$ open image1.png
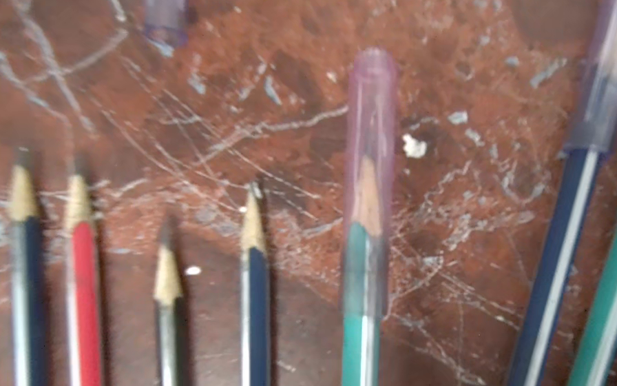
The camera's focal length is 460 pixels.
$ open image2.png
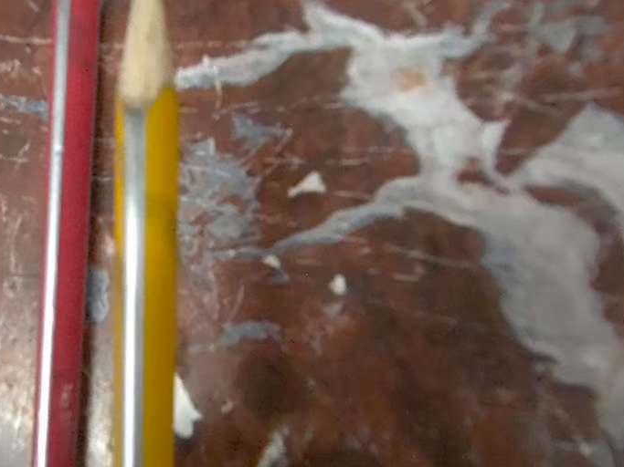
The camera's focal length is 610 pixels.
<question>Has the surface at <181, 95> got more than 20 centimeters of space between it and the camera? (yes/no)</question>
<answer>No.</answer>
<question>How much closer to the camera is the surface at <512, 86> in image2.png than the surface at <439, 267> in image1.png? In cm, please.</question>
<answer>2.3 centimeters.</answer>
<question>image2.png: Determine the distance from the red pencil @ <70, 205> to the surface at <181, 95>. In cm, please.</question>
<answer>~2.3 centimeters.</answer>
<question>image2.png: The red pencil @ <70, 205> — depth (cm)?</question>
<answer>~8.9 centimeters.</answer>
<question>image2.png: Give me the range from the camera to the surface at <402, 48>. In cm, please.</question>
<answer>~8.8 centimeters.</answer>
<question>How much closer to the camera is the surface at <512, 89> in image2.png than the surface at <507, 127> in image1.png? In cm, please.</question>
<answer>2.6 centimeters.</answer>
